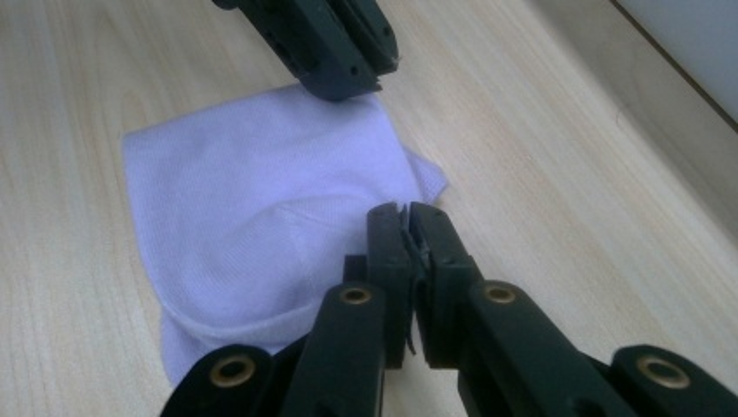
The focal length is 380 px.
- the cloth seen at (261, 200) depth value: 0.112 metres
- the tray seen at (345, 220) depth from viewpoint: no tray visible
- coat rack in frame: NO
